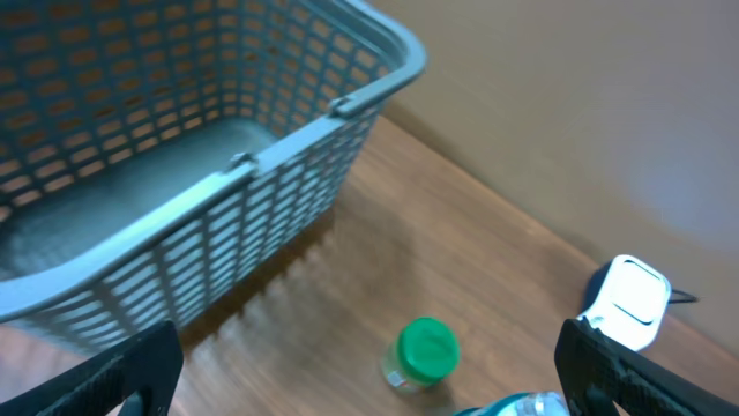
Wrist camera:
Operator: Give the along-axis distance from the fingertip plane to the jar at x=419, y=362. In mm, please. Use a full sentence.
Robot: Ignoring sideways offset, the jar at x=419, y=362 is ahead of the fingertips along the approach axis by 210 mm.
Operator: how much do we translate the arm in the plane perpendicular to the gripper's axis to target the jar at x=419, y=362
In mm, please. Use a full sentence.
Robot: The sideways and vertical offset from the gripper's axis to the jar at x=419, y=362 is 52 mm to the right and 244 mm down.
